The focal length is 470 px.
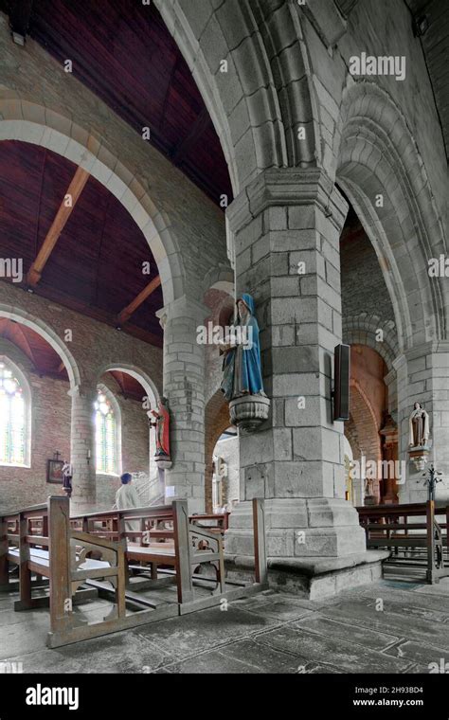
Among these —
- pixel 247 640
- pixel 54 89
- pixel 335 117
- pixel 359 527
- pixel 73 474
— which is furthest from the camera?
pixel 73 474

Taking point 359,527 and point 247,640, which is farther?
point 359,527

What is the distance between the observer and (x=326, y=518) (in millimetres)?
3760

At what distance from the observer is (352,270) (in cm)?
1180

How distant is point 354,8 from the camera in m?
6.08

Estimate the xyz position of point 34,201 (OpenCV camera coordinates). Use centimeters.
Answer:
(-405, -339, 1013)

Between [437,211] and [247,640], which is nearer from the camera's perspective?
[247,640]

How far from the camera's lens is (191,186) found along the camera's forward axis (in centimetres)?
972

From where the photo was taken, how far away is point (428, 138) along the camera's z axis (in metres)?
8.80

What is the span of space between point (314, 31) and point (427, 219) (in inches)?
172

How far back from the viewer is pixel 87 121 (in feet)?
25.6

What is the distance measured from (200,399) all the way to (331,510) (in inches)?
198

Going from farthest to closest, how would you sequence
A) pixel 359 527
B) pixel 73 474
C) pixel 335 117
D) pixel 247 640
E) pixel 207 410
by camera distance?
pixel 207 410 > pixel 73 474 > pixel 335 117 > pixel 359 527 > pixel 247 640

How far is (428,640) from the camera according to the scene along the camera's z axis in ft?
7.84

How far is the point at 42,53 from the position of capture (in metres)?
7.20

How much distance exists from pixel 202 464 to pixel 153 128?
20.5 ft

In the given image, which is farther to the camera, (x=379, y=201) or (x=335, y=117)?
(x=379, y=201)

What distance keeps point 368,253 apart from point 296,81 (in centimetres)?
754

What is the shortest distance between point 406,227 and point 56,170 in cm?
687

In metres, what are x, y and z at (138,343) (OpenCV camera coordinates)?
(-2.69, -0.52, 14.88)

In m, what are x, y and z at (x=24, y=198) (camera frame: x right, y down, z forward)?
(-4.23, -3.41, 10.03)

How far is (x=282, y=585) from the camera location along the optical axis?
3521mm

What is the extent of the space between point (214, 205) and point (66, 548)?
8957 mm
